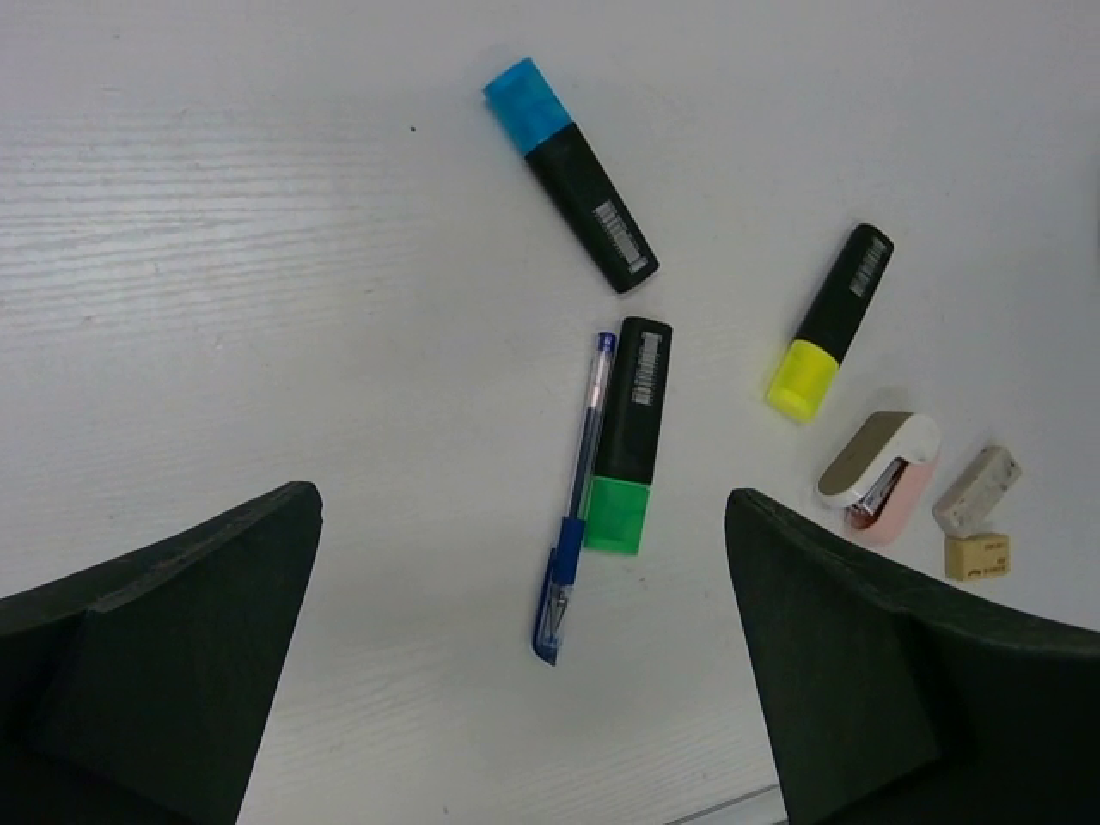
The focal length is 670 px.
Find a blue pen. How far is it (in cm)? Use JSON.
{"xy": [559, 576], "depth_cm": 29.4}
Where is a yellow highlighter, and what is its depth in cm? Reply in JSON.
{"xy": [815, 353], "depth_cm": 32.0}
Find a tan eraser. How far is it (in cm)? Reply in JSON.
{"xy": [980, 557], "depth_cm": 35.6}
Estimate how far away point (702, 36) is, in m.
0.315
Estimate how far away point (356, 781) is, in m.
0.280
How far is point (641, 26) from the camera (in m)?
0.307
